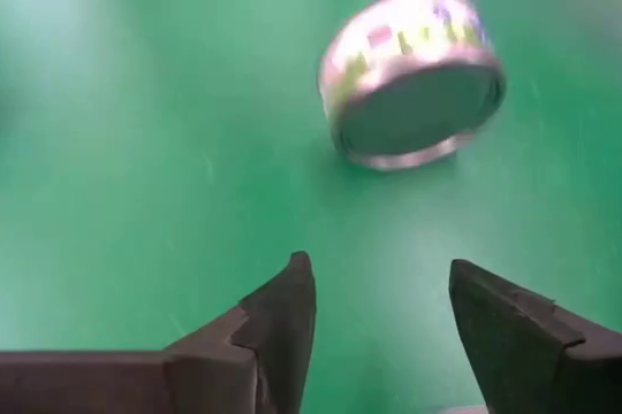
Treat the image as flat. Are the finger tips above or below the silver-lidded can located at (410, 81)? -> Below
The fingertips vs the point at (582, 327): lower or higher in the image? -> Higher
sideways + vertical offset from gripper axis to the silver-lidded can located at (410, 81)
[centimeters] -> right: 1.3, then up: 5.2
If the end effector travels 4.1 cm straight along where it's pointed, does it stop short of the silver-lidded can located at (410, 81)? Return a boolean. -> True
